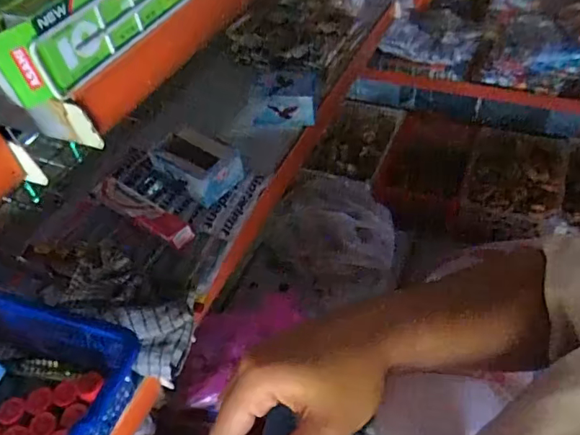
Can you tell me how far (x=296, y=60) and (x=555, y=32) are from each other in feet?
2.082

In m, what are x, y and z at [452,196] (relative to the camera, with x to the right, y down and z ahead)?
(0.491, -0.064, 1.479)

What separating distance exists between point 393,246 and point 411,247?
51 mm

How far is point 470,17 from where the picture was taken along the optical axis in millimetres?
1207

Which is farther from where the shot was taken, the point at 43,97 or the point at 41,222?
the point at 41,222

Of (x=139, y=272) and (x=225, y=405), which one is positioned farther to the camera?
(x=139, y=272)

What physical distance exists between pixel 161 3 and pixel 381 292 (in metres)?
1.099

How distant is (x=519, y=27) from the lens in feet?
3.751

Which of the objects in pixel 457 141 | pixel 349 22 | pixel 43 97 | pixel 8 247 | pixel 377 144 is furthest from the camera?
pixel 377 144

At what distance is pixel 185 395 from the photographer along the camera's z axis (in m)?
1.039

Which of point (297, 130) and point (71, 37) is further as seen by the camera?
point (297, 130)

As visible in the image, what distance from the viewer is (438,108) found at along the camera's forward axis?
71.73 inches

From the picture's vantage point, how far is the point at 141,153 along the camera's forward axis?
77.7 centimetres

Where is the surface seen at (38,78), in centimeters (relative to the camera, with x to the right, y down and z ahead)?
(-17.3, -9.6, 34.1)

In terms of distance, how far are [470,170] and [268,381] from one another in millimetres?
1395

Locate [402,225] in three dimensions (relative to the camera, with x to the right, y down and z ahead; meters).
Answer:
(0.329, 0.024, 1.431)

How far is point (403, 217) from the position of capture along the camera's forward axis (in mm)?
1452

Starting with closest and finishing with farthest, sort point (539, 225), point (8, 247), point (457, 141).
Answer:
point (8, 247) → point (539, 225) → point (457, 141)

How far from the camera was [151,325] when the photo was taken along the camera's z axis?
0.511m

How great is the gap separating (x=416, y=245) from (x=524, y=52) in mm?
563

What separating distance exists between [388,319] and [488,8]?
0.821m

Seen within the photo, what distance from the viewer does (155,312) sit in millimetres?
513

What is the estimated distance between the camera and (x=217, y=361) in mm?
1185
